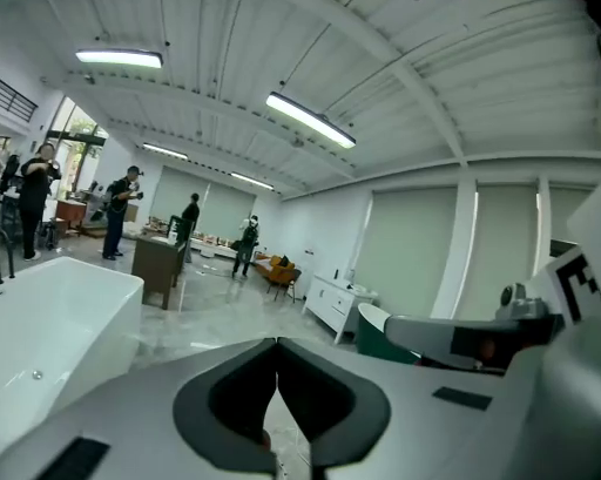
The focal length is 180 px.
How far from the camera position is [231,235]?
5.077 metres

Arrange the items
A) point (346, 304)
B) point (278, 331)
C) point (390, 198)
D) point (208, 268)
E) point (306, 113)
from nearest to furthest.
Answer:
point (306, 113)
point (278, 331)
point (346, 304)
point (390, 198)
point (208, 268)

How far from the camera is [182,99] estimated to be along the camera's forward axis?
1857 millimetres

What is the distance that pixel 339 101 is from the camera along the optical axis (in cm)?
162.1

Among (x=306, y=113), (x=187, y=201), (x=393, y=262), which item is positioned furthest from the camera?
(x=187, y=201)

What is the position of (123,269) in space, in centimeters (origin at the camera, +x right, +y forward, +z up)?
(-284.7, 203.0, -45.5)

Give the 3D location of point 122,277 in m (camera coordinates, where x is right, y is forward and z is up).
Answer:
(-1.255, 0.878, -0.259)

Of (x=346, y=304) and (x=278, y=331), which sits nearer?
(x=278, y=331)

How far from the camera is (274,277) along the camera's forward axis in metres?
4.183

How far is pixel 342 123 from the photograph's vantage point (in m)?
2.256

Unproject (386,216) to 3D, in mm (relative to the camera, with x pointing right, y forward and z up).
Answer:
(1518, 3028, 417)

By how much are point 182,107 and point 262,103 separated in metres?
1.526

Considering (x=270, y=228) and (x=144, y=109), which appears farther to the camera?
(x=270, y=228)

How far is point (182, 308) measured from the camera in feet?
5.853

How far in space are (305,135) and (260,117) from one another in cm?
78.4

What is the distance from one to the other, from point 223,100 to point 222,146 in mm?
1659

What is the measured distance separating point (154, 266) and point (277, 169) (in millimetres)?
3700

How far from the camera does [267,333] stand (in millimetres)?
1994

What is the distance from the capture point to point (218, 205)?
482.0cm

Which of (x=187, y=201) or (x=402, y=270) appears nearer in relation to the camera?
(x=402, y=270)

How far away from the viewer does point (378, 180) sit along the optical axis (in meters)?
3.195

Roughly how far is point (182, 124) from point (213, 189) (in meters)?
2.096

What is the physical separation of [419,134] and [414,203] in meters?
1.068
